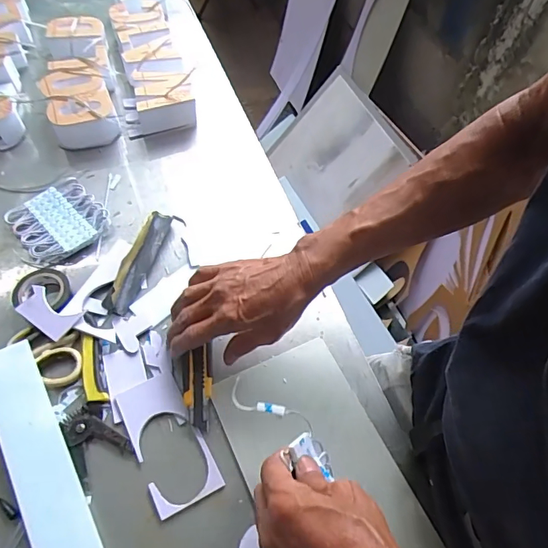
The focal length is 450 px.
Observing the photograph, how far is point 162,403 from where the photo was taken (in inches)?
17.93

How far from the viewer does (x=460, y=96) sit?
46.15 inches

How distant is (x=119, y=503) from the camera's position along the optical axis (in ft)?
1.34

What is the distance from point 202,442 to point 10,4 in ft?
2.51

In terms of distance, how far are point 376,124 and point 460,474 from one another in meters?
1.23

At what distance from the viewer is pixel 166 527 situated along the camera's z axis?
403 mm

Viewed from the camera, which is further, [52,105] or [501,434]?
[52,105]

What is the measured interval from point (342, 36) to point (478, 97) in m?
0.64

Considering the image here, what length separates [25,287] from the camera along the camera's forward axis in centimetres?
49.9

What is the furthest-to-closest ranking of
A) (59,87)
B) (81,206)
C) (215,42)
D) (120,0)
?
(215,42) → (120,0) → (59,87) → (81,206)

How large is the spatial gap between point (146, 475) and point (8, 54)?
0.63m

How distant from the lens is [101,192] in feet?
1.93

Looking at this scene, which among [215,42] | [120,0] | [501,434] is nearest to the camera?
[501,434]

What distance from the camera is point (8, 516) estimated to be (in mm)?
401

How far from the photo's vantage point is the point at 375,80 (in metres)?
1.38

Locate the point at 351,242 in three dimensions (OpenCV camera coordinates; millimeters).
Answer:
(70, -28, 403)

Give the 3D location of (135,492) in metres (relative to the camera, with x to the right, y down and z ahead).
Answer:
(-0.129, 0.202, 0.416)

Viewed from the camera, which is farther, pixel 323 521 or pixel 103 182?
pixel 103 182

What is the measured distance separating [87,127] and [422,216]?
1.524 feet

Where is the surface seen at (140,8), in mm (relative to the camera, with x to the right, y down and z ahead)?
(-218, -435, 738)

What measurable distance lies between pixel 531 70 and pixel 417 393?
861 millimetres

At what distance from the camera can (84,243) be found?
541 millimetres
